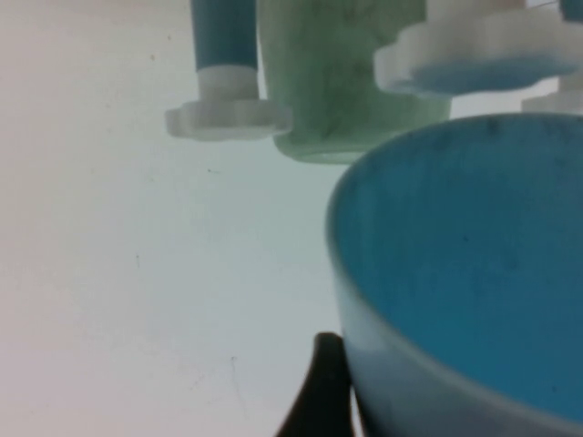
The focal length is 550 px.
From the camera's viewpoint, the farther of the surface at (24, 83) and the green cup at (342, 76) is the surface at (24, 83).
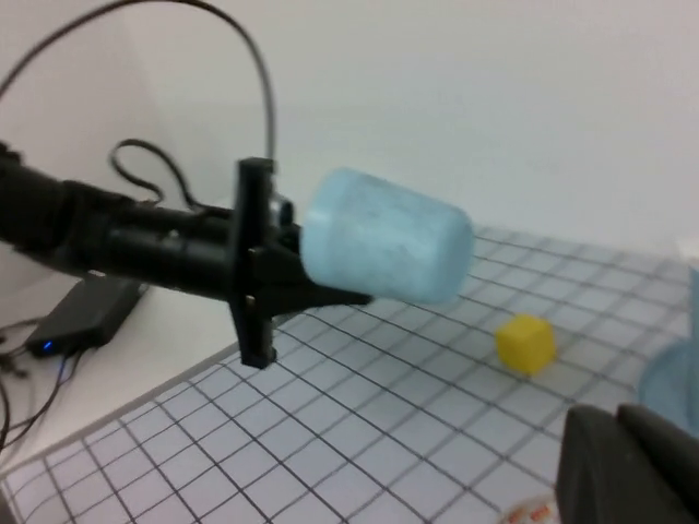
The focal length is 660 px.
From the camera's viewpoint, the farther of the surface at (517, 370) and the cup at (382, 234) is the surface at (517, 370).
